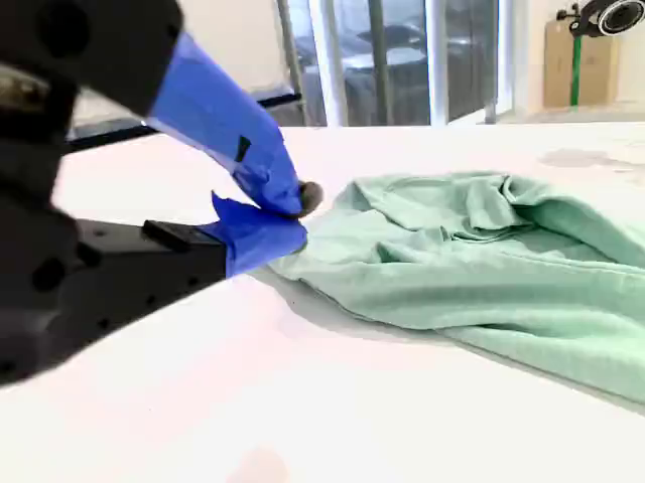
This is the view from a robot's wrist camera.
Query: Is it the case that point (x=159, y=332) lies farther from the camera than point (x=608, y=374)? Yes or no?
Result: Yes
Query: the depth at point (x=158, y=442)? Reply in plain English.
Result: Along the camera's viewing axis, point (x=158, y=442) is 0.148 m out.
Query: So how far away from us is point (x=103, y=424) in this picture? Reply in plain English.
Result: Relative to the camera, point (x=103, y=424) sits at a depth of 0.159 m.
Query: Of point (x=545, y=287) and point (x=553, y=453), which sits deeper in the scene? Reply in plain English.
Result: Between point (x=545, y=287) and point (x=553, y=453), the one lying at greater depth is point (x=545, y=287).
Query: Estimate how far from the lens point (x=479, y=413) is. Reply in plain English.
Result: The depth of point (x=479, y=413) is 0.144 m.
